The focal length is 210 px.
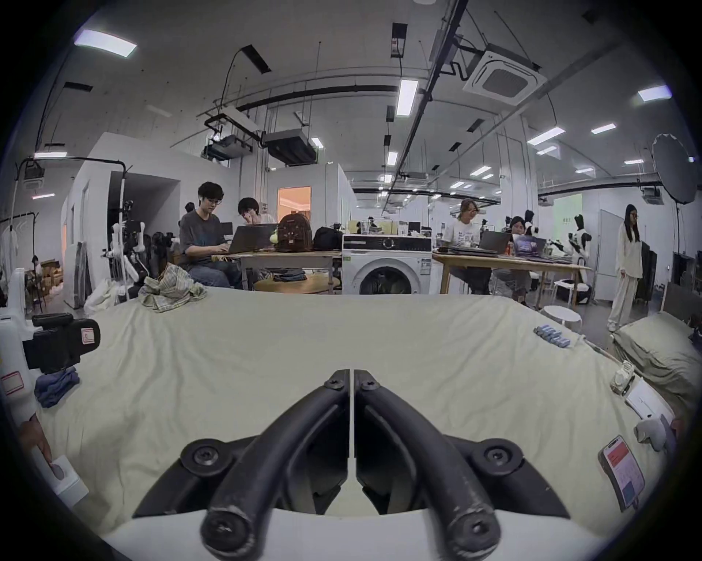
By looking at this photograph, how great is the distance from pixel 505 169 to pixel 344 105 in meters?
5.242

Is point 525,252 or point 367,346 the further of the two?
point 525,252

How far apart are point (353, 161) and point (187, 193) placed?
5681 millimetres

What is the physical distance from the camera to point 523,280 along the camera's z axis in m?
1.702

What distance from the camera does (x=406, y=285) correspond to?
1.362 metres

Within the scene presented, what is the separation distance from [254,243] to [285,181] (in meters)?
5.309

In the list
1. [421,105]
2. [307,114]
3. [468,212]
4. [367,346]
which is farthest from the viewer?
[307,114]

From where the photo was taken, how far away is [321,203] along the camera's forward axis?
5986mm

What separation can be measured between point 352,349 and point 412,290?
0.959 m

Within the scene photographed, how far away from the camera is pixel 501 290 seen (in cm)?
203.1

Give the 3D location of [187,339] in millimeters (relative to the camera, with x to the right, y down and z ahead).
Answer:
(-459, 164, 452)

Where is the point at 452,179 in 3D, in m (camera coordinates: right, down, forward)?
(4.043, -4.006, 7.001)

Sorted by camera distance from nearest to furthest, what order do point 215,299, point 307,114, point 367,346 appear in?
1. point 367,346
2. point 215,299
3. point 307,114

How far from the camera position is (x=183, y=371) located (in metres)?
0.322

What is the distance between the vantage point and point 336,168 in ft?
18.975

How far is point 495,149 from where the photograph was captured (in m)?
4.743

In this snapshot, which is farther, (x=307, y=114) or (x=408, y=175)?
(x=408, y=175)

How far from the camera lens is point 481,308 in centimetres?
73.0

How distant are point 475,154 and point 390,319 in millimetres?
8192

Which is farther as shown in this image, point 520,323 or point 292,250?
point 292,250

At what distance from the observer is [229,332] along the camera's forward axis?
0.531 meters

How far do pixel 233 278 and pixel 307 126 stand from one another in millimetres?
6356

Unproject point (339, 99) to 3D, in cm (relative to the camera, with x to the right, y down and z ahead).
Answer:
(-33.7, -517.7, 445.1)
